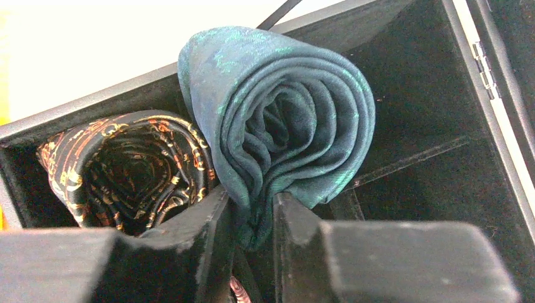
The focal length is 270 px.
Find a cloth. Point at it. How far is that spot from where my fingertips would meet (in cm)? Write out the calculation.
Where the fingertips would meet: at (253, 182), depth ≈ 14.9 cm
Cloth: at (277, 94), depth ≈ 10.6 cm
Ahead = object depth − fingertip depth = 10.6 − 14.9 = -4.3 cm
Right of the fingertips ≈ 1.1 cm
Down from the fingertips ≈ -4.0 cm
Distance = √(ahead² + right² + down²) = √((-4.3)² + 1.1² + (-4.0)²) = 6.0 cm
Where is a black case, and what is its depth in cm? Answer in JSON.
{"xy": [448, 168], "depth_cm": 17.7}
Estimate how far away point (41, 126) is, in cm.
12.1
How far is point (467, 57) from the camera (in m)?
0.14
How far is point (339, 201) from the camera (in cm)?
20.7
